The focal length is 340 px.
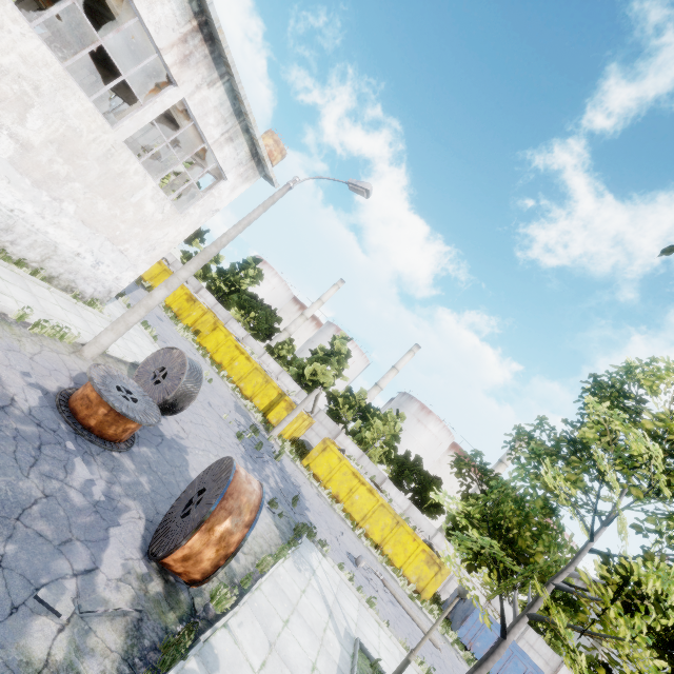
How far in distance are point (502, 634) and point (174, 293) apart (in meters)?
32.1

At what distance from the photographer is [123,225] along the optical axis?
1313 cm

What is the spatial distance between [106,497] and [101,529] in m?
0.80

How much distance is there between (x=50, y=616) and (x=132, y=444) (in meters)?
4.67

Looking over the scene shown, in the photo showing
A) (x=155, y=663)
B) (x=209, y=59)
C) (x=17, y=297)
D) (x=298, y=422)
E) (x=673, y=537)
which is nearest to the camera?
(x=155, y=663)

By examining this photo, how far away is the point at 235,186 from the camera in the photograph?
15.7 m

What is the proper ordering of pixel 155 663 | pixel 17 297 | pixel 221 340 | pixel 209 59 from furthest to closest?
1. pixel 221 340
2. pixel 209 59
3. pixel 17 297
4. pixel 155 663

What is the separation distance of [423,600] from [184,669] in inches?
792

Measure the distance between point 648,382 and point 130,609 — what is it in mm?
11881

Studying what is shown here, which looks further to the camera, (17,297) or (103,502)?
(17,297)

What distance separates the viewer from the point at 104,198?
12.0 m

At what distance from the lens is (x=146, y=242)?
14.3m

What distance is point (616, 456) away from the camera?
775 centimetres

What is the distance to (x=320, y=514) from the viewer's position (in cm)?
1812

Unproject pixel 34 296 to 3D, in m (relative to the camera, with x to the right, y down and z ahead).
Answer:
(-9.58, -1.28, 10.66)

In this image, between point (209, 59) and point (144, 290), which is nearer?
point (209, 59)

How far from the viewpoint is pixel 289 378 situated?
3475cm

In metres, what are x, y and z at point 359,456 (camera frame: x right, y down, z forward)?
(2.11, 11.13, 31.38)

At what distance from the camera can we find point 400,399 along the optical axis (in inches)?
2547

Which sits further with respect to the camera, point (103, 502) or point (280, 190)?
point (280, 190)

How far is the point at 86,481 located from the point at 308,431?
27.2 m

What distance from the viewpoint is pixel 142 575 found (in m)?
5.67

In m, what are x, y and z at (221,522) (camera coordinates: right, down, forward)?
(-1.98, 3.20, 5.80)
